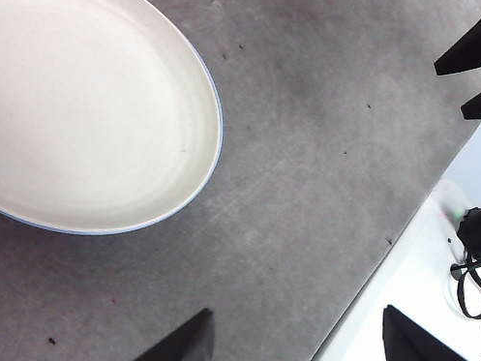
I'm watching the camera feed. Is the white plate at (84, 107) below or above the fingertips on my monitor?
above
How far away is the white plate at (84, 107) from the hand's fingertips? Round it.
26 cm
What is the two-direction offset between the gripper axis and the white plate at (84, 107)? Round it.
15 cm to the left; 3 cm up
